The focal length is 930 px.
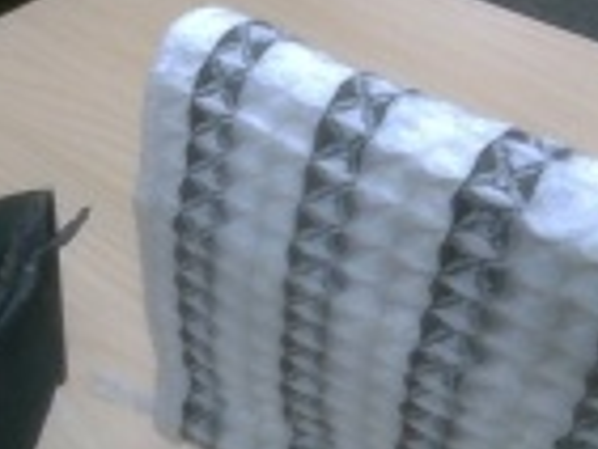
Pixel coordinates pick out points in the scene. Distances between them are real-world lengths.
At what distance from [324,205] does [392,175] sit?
2.0 cm

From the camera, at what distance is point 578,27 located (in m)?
1.664

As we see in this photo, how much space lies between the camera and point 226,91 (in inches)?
7.90

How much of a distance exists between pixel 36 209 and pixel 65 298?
13.41 inches

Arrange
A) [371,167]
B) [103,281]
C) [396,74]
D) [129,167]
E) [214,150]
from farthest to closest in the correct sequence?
[396,74], [129,167], [103,281], [214,150], [371,167]

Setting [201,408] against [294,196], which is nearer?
[294,196]

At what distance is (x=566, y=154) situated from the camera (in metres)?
0.167

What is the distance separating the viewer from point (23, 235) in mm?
86

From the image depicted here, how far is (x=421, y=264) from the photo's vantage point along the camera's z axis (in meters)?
0.181

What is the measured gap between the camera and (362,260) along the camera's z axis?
194mm

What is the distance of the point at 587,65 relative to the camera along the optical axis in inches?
20.67

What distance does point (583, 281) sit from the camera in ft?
0.520

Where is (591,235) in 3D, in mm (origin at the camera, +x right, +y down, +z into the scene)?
(49, 2, 156)

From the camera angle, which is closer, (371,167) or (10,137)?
(371,167)

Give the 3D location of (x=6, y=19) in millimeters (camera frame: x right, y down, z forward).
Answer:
(-197, -138, 607)

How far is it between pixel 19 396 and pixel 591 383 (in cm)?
11.7

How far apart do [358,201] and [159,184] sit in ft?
0.200

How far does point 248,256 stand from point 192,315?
0.040 meters

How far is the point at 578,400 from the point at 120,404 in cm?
23.2

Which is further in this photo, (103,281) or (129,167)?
(129,167)

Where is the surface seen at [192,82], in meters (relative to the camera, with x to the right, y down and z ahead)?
(-0.024, -0.032, 0.205)

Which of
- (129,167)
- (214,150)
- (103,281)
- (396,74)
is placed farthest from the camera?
(396,74)

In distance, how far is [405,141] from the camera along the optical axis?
0.578ft
